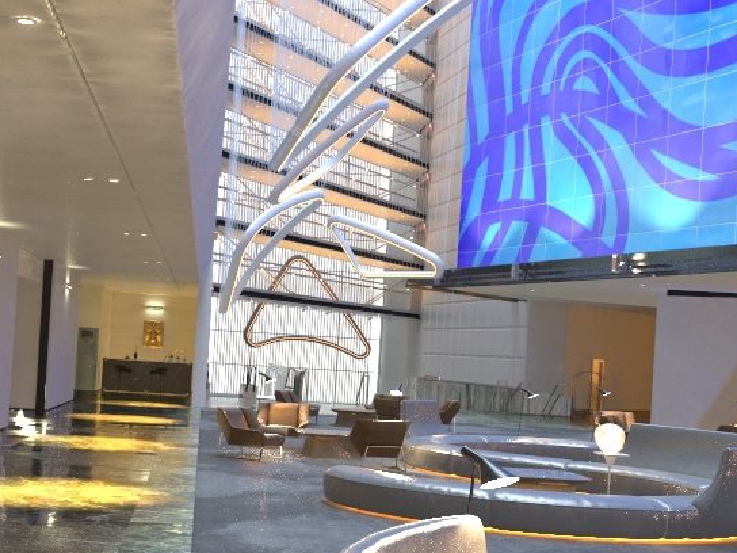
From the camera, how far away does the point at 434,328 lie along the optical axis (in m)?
59.9

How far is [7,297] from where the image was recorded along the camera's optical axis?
20.5 metres

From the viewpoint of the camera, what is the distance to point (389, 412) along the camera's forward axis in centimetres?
2636

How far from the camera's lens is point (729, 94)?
3149 cm

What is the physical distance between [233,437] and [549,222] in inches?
869

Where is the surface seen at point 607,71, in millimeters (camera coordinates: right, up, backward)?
(6912, 5951, -36277)

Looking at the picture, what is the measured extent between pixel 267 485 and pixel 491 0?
102 feet

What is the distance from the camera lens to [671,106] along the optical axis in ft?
110

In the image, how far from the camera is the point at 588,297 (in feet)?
135

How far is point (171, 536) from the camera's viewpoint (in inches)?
409

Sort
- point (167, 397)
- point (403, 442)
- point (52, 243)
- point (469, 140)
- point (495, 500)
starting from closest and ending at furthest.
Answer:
point (495, 500) < point (403, 442) < point (52, 243) < point (167, 397) < point (469, 140)

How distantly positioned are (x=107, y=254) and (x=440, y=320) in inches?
1404

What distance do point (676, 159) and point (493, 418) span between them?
9.64 m

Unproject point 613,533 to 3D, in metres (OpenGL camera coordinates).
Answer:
(2.39, -2.53, -11.95)

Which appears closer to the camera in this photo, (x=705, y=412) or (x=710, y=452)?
(x=710, y=452)

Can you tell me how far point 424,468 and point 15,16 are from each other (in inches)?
489

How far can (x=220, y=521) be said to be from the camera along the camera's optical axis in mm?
11421

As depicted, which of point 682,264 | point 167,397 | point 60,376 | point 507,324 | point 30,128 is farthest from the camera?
point 507,324

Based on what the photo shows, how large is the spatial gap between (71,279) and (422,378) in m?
33.0

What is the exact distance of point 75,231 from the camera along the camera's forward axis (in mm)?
19537

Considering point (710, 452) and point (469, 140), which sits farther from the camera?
point (469, 140)

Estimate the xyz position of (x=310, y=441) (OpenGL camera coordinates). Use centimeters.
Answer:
(-93, -266, -1926)

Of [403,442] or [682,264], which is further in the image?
[682,264]
